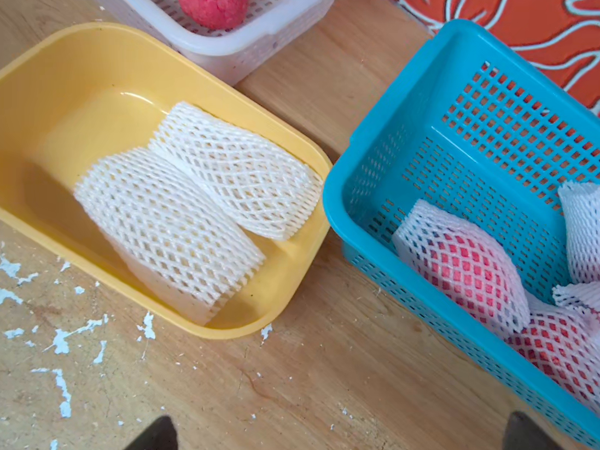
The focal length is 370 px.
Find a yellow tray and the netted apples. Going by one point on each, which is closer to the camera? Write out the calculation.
Yellow tray: pixel (0, 92), depth ≈ 25.2 cm
Netted apples: pixel (460, 269), depth ≈ 28.4 cm
Compare the depths: 25.2 < 28.4
Answer: yellow tray
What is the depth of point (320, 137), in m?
0.39
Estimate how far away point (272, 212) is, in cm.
27.8
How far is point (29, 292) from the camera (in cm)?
26.3
